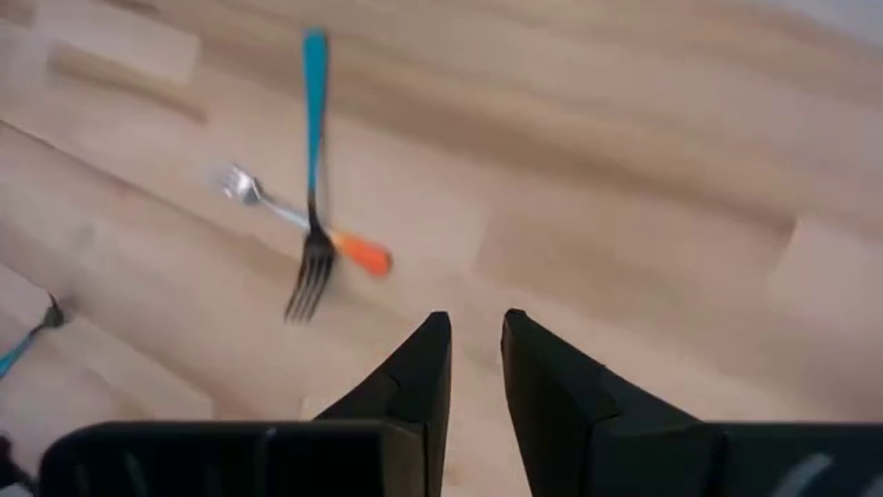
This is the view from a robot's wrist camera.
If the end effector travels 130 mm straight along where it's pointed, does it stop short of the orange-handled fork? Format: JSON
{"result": true}

